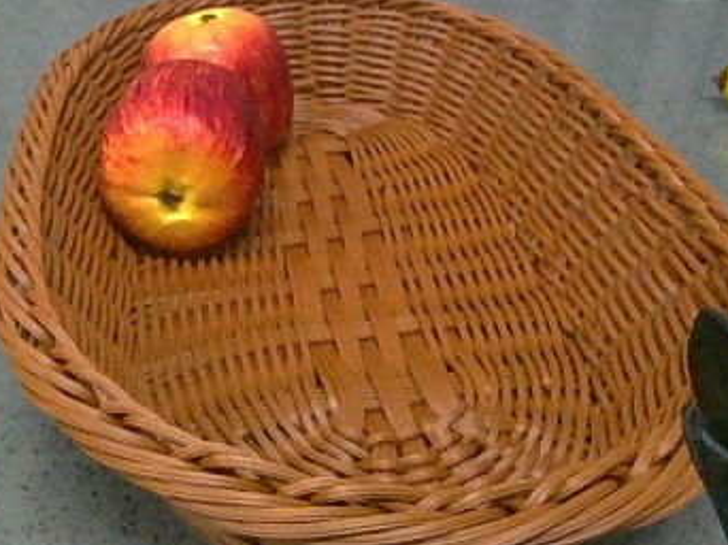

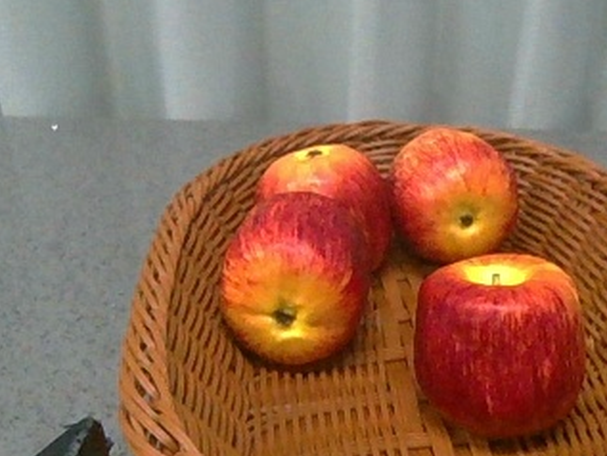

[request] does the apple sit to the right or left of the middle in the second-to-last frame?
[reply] left
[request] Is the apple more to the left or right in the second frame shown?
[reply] right
